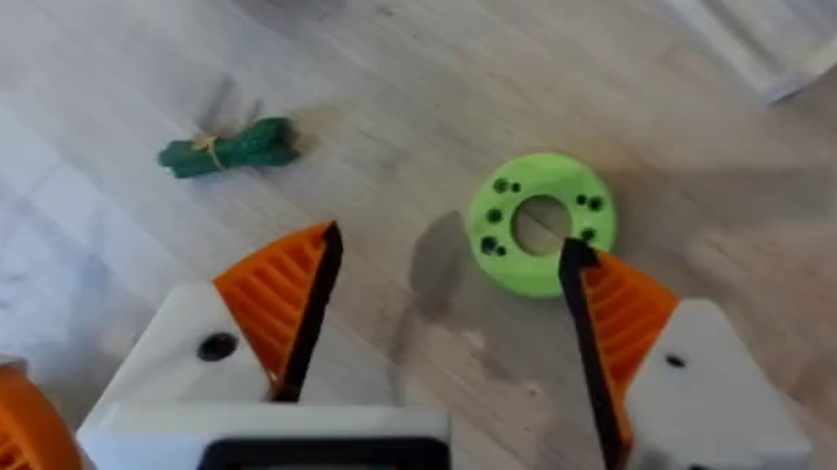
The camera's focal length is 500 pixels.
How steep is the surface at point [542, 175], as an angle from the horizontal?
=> 1°.
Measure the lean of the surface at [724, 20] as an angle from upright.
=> 66°.
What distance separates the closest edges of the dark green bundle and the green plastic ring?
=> 13.2 cm.
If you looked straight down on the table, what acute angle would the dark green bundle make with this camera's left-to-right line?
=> 10°.
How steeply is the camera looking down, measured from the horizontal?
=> 74°.
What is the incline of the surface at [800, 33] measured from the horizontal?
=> 67°.
